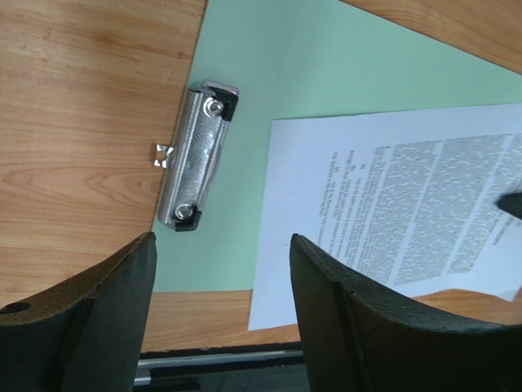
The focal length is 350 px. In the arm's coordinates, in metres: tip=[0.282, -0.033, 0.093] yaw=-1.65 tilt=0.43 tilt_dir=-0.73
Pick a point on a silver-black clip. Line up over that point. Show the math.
Silver-black clip: pixel (189, 162)
Going straight down, the gripper lands at: (187, 161)
Error right in the picture: about 0.001 m
Error up in the picture: about -0.002 m
Picture right, in the arm's axes = (cos(yaw), sin(yaw)) = (cos(-1.65), sin(-1.65)) = (-0.079, -0.997)
Picture up, in the arm's axes = (-sin(yaw), cos(yaw)) = (0.997, -0.079)
Move = error right * picture right + error up * picture up = 0.001 * (-0.079, -0.997) + (-0.002) * (0.997, -0.079) = (-0.002, -0.001) m
Goal = tip + move = (0.282, -0.033) + (-0.002, -0.001) = (0.280, -0.034) m
Distance to move = sqrt((-0.002)^2 + (-0.001)^2) = 0.002 m
Lined up to begin with (within 0.02 m)? 0.002 < 0.02, so yes
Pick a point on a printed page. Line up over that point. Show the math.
Printed page: pixel (387, 181)
Going straight down, the gripper lands at: (187, 161)
Error right in the picture: about 0.161 m
Error up in the picture: about -0.038 m
Picture right, in the arm's axes = (cos(yaw), sin(yaw)) = (cos(-1.65), sin(-1.65)) = (-0.079, -0.997)
Picture up, in the arm's axes = (-sin(yaw), cos(yaw)) = (0.997, -0.079)
Move = error right * picture right + error up * picture up = 0.161 * (-0.079, -0.997) + (-0.038) * (0.997, -0.079) = (-0.051, -0.158) m
Goal = tip + move = (0.282, -0.033) + (-0.051, -0.158) = (0.231, -0.191) m
Distance to move = sqrt((-0.051)^2 + (-0.158)^2) = 0.166 m
Lined up to begin with (within 0.02 m)? 0.166 >= 0.02, so no
